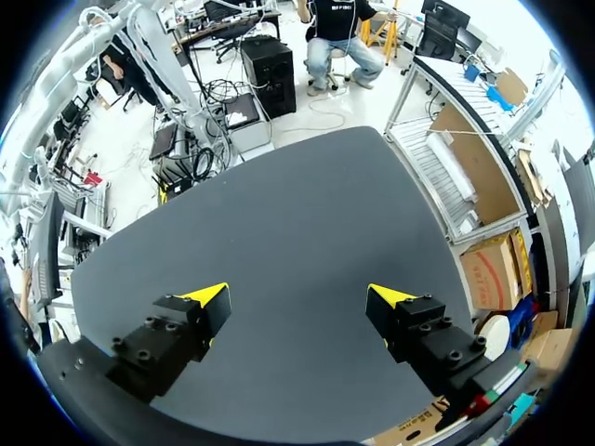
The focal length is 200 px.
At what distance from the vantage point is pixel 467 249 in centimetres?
102.0

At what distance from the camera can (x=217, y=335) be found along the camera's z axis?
0.291 metres

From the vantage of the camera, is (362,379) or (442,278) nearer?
(362,379)

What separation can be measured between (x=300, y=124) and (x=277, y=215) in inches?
49.03

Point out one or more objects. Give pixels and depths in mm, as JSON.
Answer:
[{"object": "computer tower", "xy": [271, 75], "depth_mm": 1012}]

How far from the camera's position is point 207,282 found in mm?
320

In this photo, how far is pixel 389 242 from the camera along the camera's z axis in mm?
333

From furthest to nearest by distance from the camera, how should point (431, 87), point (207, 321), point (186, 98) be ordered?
point (431, 87)
point (186, 98)
point (207, 321)

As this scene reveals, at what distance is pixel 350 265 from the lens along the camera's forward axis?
1.063ft

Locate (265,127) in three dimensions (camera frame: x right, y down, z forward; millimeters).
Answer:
(-198, -530, 1052)

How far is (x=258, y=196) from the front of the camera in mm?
366

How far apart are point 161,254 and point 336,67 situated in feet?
7.385

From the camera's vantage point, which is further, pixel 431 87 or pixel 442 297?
pixel 431 87

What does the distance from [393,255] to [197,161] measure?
1283mm

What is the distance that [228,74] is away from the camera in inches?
68.68

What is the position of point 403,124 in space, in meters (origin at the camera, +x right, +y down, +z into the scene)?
(0.787, -0.717, 1.218)

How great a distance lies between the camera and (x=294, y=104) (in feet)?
4.389

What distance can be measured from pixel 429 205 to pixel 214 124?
49.02 inches
